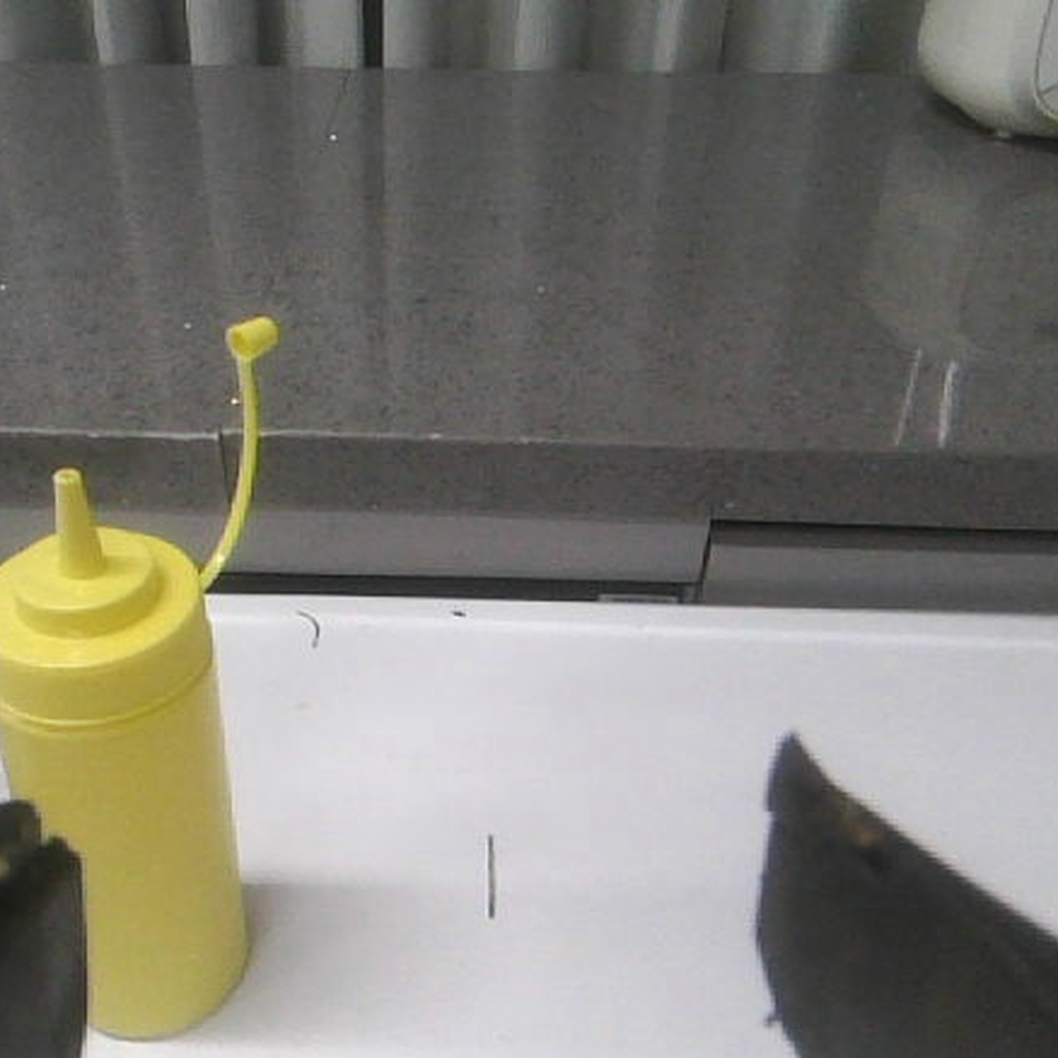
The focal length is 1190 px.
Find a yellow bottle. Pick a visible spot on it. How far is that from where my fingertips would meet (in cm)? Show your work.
Where the fingertips would meet: at (418, 878), depth ≈ 11.7 cm
Yellow bottle: at (92, 626), depth ≈ 30.3 cm
Ahead = object depth − fingertip depth = 30.3 − 11.7 = 18.6 cm
Right of the fingertips ≈ -7.8 cm
Down from the fingertips ≈ -1.3 cm
Straight-line distance = √(ahead² + right² + down²) = √(18.6² + (-7.8)² + (-1.3)²) = 20.2 cm
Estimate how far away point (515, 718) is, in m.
0.513
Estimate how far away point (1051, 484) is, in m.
0.515
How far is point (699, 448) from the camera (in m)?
0.515
